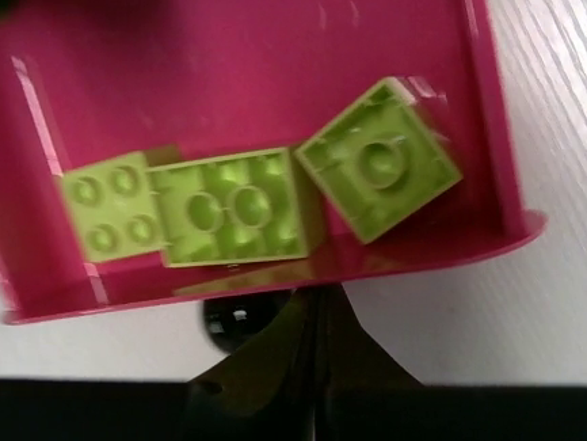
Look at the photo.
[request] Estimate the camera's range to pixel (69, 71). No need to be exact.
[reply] Around 0.19 meters.
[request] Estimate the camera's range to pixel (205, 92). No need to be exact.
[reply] Around 0.18 meters.
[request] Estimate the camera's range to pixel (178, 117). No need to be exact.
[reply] Around 0.18 meters.
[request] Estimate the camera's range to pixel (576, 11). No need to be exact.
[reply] Around 0.14 meters.
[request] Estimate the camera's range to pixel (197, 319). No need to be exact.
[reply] Around 0.21 meters.
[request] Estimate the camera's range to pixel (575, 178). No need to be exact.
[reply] Around 0.15 meters.
